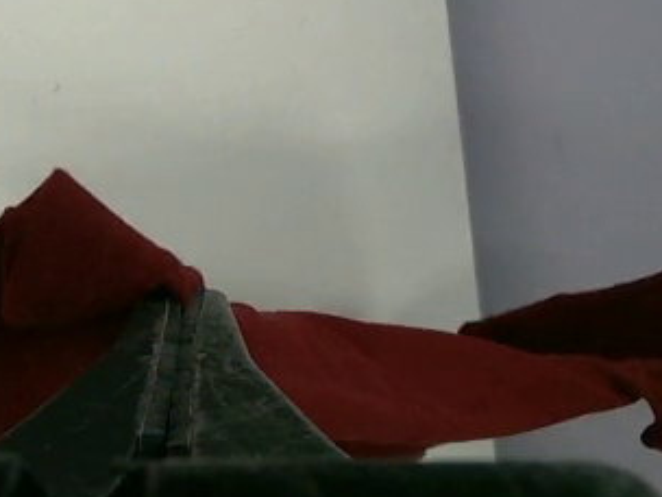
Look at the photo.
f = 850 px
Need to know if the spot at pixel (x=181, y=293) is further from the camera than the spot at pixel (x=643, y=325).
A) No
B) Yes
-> A) No
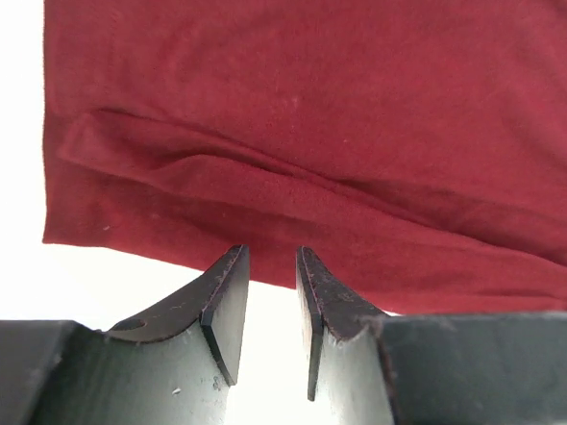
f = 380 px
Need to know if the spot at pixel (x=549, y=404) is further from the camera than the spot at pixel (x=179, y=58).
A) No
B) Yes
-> A) No
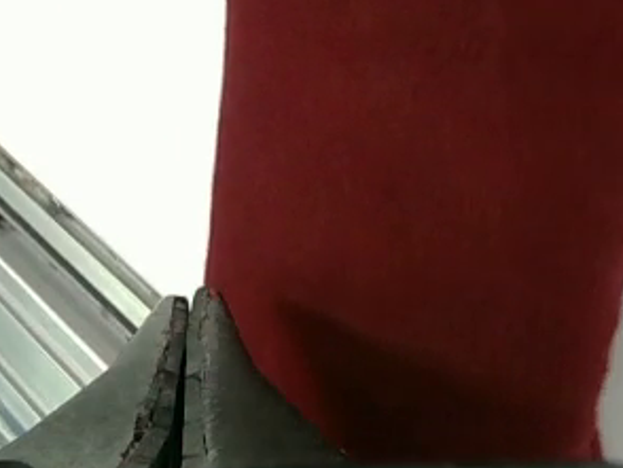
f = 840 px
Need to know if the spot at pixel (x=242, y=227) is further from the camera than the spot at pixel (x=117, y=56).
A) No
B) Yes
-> A) No
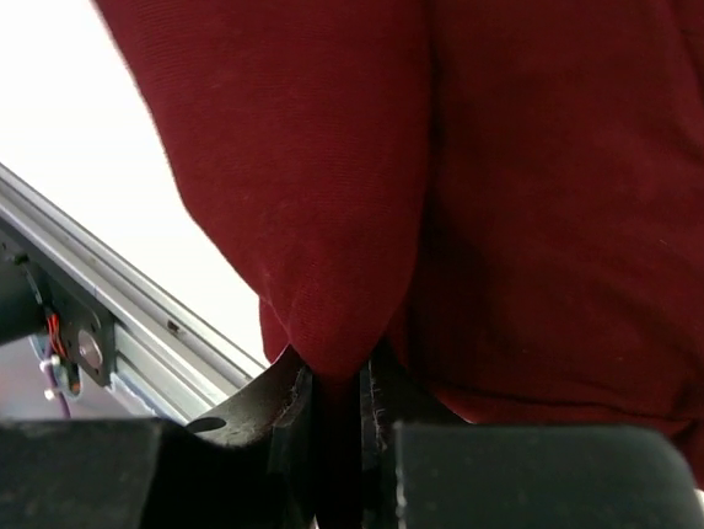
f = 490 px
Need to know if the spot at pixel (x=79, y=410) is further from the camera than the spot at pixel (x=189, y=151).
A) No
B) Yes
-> B) Yes
